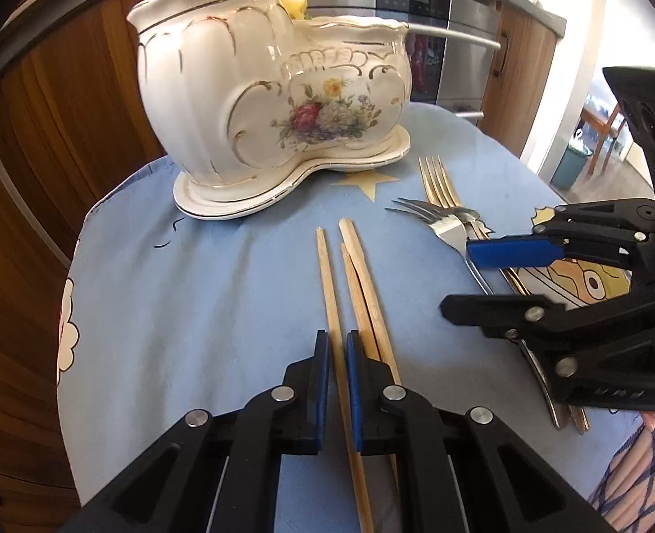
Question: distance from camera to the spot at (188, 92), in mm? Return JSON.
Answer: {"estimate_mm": 94}

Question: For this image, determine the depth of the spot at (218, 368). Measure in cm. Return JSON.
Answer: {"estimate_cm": 11.6}

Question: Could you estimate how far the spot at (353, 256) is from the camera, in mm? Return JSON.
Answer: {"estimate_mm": 151}

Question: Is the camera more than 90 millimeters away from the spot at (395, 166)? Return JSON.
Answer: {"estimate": true}

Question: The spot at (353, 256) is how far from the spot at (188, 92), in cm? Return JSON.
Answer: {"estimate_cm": 12.0}

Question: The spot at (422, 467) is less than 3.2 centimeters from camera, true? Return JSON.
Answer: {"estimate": false}

